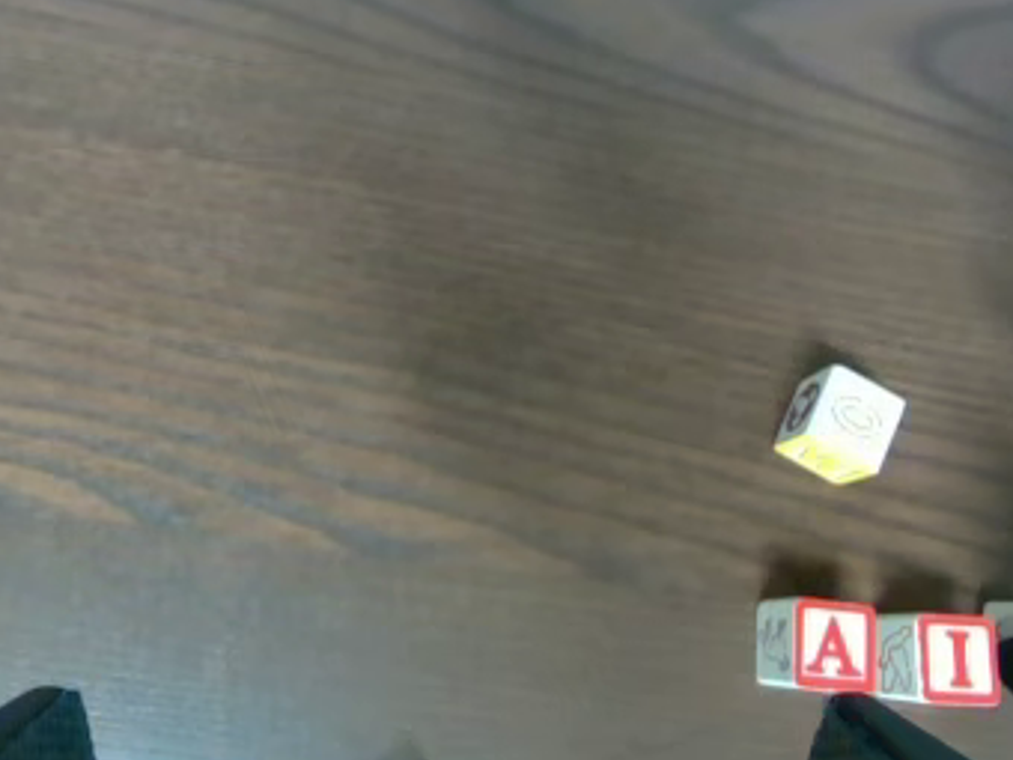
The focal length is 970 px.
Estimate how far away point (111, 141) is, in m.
0.369
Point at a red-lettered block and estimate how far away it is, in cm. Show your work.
Location: (814, 648)
Endpoints: (759, 641), (878, 647)
Apparent size = √((878 − 759)² + (647 − 641)²) = 119 px
Actual size ≈ 3.9 cm
Distance = focal length × actual size ÷ apparent size = 970 × 3.9 ÷ 119 = 31.8 cm
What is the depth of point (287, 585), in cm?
33.8
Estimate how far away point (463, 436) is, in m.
0.359
